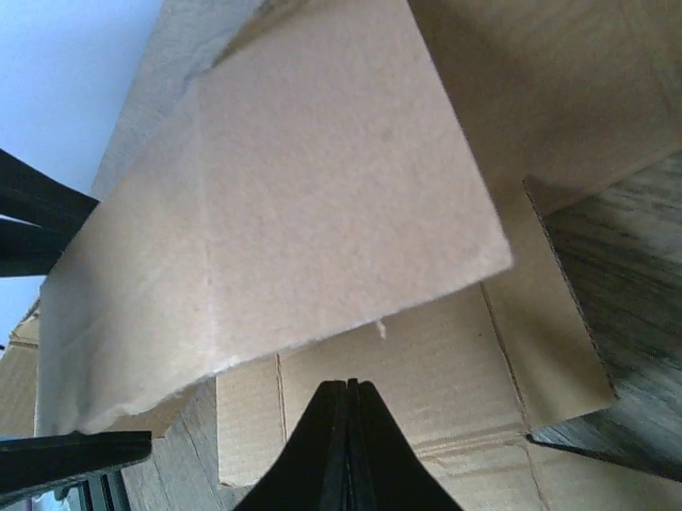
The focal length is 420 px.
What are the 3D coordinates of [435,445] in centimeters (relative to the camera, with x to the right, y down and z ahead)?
(3.1, 6.2, 13.5)

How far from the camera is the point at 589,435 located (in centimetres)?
10.6

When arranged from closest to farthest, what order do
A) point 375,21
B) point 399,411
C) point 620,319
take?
1. point 375,21
2. point 620,319
3. point 399,411

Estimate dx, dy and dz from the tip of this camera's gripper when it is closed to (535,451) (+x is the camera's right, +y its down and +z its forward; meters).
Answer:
(0.053, 0.020, 0.019)

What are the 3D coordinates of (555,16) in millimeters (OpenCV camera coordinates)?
(42, -46, 79)

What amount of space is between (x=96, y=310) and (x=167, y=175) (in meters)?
0.04

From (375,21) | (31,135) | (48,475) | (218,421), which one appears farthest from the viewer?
(31,135)

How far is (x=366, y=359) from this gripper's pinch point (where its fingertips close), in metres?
0.07

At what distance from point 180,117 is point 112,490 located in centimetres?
32.0

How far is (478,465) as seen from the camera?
12.3cm

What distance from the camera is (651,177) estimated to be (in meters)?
0.11

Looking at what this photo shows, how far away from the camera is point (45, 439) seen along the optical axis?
0.09m

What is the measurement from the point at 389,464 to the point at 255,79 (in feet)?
0.21

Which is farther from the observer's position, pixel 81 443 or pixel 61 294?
pixel 61 294

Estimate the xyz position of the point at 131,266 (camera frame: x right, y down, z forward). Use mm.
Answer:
(-43, 2, 86)

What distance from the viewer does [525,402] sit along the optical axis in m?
0.12

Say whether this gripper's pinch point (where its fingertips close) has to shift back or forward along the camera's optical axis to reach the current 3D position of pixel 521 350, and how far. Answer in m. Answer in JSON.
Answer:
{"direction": "forward", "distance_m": 0.028}

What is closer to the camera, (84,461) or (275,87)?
(275,87)

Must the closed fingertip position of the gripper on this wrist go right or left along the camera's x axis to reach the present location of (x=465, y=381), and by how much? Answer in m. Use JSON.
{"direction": "right", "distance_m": 0.039}

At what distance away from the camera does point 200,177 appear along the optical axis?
0.07 m

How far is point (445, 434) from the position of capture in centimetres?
13.3

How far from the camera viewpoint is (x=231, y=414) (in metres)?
0.21

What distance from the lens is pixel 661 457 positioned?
0.10 m

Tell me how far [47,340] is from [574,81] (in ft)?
0.53

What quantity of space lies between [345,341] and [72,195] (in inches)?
4.31

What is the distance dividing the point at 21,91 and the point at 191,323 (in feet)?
2.13

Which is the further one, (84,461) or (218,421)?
(218,421)
